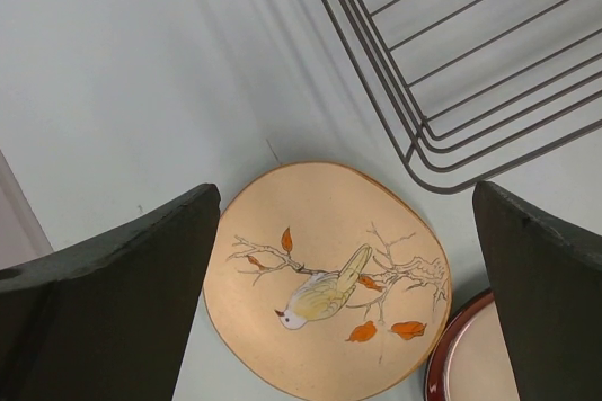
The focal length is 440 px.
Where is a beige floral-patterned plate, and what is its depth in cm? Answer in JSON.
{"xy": [327, 288], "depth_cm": 37.4}
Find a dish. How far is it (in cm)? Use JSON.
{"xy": [470, 374], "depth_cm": 36.2}
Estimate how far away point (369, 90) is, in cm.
35.7
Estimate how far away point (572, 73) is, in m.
0.333
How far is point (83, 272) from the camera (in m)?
0.078
